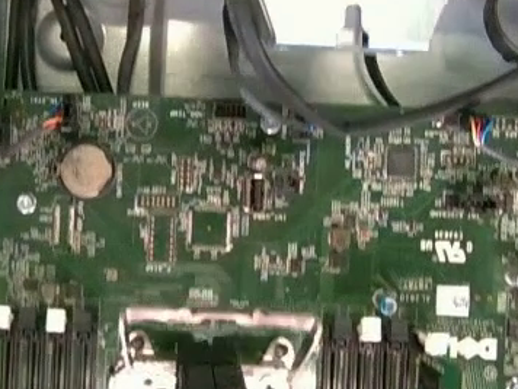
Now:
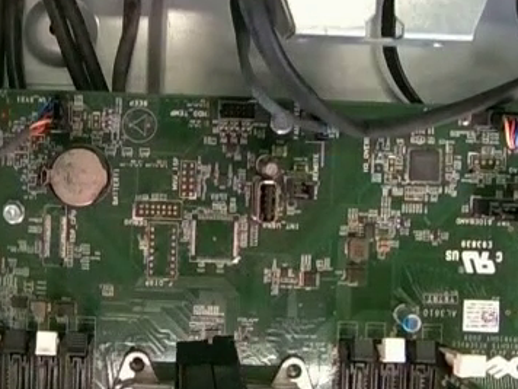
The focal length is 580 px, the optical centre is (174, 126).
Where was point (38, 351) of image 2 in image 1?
[48, 329]
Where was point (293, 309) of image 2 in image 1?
[280, 293]
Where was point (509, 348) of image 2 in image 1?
[479, 331]
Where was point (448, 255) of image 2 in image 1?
[423, 245]
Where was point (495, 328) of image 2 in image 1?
[465, 312]
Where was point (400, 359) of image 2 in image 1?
[377, 338]
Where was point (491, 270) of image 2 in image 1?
[461, 259]
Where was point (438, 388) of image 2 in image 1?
[412, 366]
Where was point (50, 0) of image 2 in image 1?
[61, 10]
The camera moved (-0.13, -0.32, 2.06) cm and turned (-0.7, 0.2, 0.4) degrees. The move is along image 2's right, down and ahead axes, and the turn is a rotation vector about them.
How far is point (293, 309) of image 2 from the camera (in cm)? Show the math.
Match in image 1: (280, 293)
Lens distortion: small
Corrected for the turn = (280, 293) rotated by (0.7, -0.2, -0.4) degrees = (279, 285)
Shift in y = 285 - 309 = -24 px
Pixels from centre = 285 - 126 = 159 px
Depth = (focal length * move down - pixels from centre * move ahead) / shift = (580 * (-0.32) - 159 * 2.06) / (-24) = (-185.6 - 327.54) / (-24) = -513.14 / (-24) = 21.4 cm
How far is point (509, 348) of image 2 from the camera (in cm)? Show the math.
Match in image 1: (479, 331)
Lens distortion: too large to triangulate
Estimated depth: about 20.4 cm
